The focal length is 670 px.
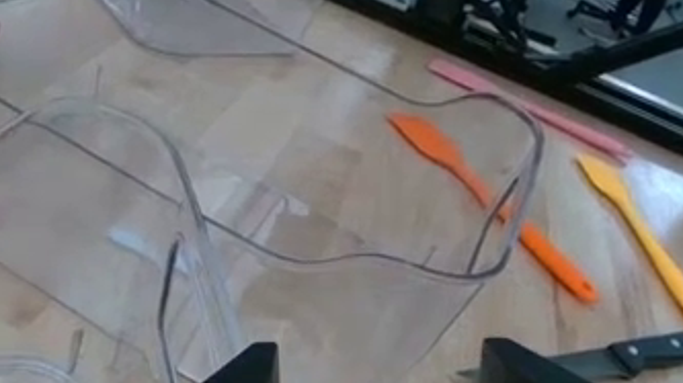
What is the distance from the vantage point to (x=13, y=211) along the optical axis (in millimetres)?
265

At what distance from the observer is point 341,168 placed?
429 millimetres

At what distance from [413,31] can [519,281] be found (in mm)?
370

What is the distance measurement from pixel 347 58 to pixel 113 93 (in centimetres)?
23.8

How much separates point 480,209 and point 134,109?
0.232 m

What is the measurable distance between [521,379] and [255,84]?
417 mm

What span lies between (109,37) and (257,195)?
18.0 centimetres

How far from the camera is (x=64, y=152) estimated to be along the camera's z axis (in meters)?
0.237

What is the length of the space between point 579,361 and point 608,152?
32.5 centimetres

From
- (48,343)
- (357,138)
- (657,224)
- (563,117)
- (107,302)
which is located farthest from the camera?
(563,117)

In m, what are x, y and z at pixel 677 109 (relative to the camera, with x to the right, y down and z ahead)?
(0.364, -0.088, 0.743)

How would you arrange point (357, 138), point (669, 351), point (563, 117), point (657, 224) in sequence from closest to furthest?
point (669, 351), point (357, 138), point (657, 224), point (563, 117)

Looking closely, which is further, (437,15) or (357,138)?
(437,15)

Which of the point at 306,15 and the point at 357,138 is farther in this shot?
the point at 306,15

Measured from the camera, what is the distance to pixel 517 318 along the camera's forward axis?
0.366 m

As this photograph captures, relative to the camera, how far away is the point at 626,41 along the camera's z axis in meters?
0.672

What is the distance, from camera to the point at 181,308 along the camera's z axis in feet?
0.927

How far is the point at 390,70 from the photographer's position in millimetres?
600

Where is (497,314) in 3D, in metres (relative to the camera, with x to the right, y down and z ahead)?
(0.085, 0.067, 0.362)

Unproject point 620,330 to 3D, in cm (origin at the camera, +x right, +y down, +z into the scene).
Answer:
(16.4, 8.2, 39.1)

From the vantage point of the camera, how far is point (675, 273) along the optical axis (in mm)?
461

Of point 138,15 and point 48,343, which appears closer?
point 48,343

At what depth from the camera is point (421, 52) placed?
664mm
